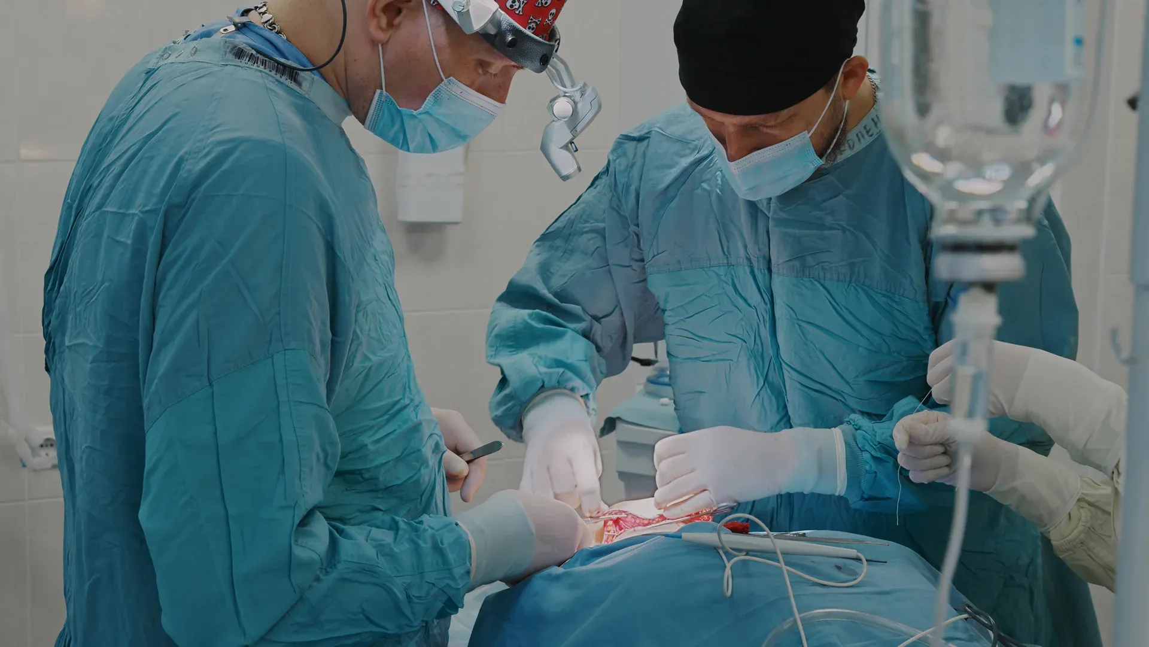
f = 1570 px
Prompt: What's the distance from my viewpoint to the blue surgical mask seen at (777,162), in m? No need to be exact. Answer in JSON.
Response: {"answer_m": 1.7}

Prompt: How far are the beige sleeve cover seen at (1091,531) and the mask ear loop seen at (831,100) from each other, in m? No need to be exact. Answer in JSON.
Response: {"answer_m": 0.5}

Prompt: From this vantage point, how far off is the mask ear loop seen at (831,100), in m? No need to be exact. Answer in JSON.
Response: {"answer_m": 1.7}

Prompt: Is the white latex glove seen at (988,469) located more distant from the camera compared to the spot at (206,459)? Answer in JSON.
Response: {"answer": true}

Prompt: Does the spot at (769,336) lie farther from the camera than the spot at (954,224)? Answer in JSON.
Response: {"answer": true}

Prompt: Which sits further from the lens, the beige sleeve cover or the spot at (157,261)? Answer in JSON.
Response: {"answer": "beige sleeve cover"}

